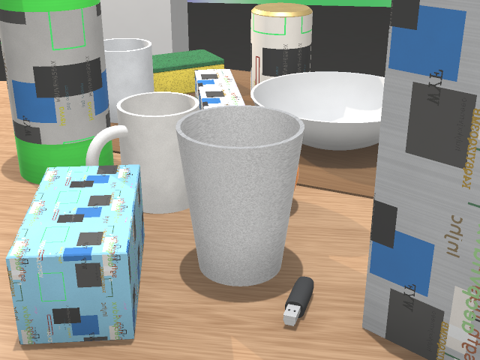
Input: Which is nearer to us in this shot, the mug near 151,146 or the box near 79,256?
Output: the box
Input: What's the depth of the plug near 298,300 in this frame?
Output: 421 mm
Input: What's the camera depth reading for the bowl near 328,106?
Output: 769 mm
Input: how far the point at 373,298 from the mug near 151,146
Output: 222 mm
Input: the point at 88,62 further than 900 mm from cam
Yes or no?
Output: no
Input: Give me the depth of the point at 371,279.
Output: 398 mm
